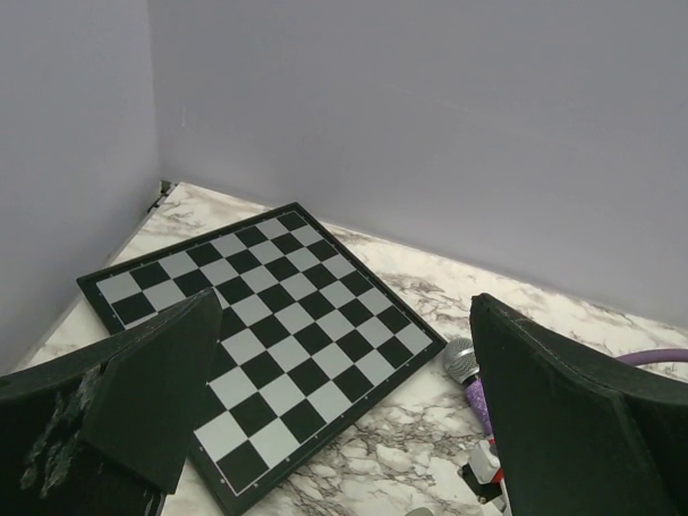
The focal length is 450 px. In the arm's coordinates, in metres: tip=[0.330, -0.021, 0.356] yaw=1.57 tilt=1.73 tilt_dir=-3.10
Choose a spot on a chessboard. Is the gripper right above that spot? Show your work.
Chessboard: at (320, 340)
Spot straight below the gripper: below the picture
Gap right in the picture ≈ 0.036 m
Gap up in the picture ≈ 0.225 m
Picture right, in the arm's axes = (cos(yaw), sin(yaw)) = (cos(1.57), sin(1.57)) = (0.001, 1.000)
Picture up, in the arm's axes = (-sin(yaw), cos(yaw)) = (-1.000, 0.001)
Move = gap right · picture right + gap up · picture up = 0.036 · (0.001, 1.000) + 0.225 · (-1.000, 0.001) = (-0.225, 0.036) m
New position = tip + move = (0.330, -0.021) + (-0.225, 0.036) = (0.105, 0.015) m
Length of the move = √((-0.225)² + 0.036²) = 0.228 m
Lined up (within 0.02 m)? 0.228 ≥ 0.02, so no
